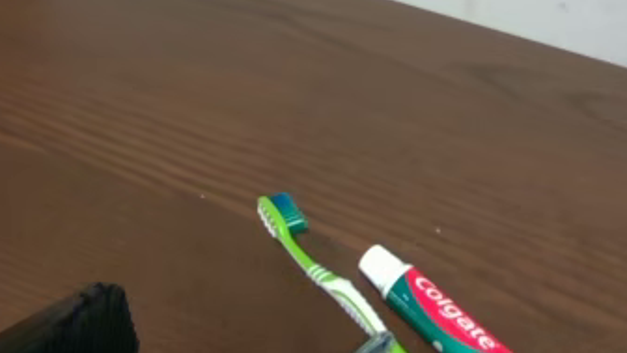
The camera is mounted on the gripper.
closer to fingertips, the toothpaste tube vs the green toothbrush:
the toothpaste tube
